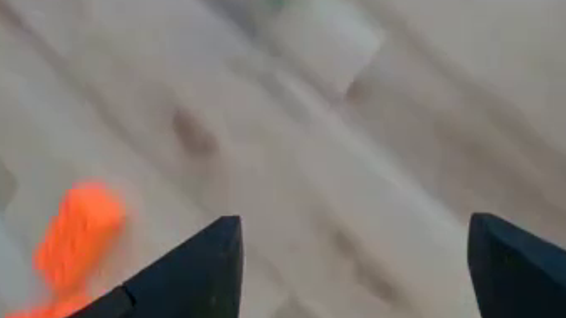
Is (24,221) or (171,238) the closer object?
(171,238)

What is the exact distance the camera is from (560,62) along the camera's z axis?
0.22 metres

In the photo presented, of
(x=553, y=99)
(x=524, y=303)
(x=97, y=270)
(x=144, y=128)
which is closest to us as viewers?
(x=524, y=303)

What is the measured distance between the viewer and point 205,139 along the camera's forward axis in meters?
0.31

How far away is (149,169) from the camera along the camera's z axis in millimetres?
326

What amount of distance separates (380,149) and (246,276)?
4.18 inches

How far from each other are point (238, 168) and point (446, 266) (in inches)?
4.70

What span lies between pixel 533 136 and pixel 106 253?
259mm

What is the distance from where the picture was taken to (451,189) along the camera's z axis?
0.25m

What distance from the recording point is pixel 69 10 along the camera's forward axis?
1.112ft

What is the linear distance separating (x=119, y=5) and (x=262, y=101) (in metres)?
0.11

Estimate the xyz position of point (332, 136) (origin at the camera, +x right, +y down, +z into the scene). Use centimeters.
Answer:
(2.5, -1.1, 27.2)

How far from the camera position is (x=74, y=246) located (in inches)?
13.13

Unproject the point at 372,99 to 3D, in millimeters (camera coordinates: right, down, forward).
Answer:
(43, -29, 260)

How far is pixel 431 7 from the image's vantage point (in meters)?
0.24

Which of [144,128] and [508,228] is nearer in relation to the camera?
[508,228]

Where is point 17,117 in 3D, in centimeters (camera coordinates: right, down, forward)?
(-17.7, -2.8, 37.1)

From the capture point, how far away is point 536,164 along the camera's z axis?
9.11 inches

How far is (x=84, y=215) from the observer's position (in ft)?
1.07

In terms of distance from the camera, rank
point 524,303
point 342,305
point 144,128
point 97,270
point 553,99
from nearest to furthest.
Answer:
point 524,303
point 553,99
point 342,305
point 144,128
point 97,270

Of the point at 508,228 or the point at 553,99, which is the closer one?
the point at 508,228

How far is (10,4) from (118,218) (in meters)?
0.16

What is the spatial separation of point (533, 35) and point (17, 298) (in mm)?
371
